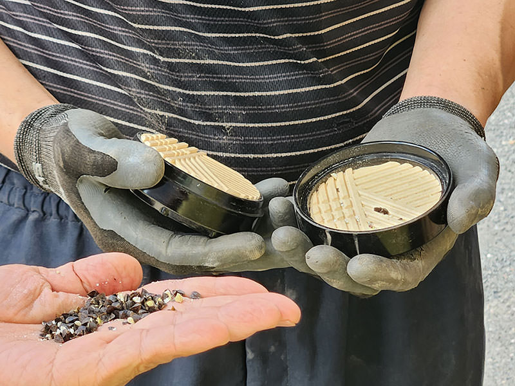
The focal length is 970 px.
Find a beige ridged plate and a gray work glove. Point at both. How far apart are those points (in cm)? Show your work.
Beige ridged plate: pixel (374, 197), depth ≈ 59.5 cm
Gray work glove: pixel (107, 199), depth ≈ 58.9 cm
Offset across the image ≈ 16.3 cm
Depth offset = 59.5 - 58.9 = 0.6 cm
Straight-line distance = √(offset across the image² + depth offset²) = √(16.3² + 0.6²) = 16.3 cm
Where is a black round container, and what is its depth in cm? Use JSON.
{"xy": [383, 235], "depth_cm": 53.8}
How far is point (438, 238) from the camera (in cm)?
56.9
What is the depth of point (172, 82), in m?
0.614
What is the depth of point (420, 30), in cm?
66.3
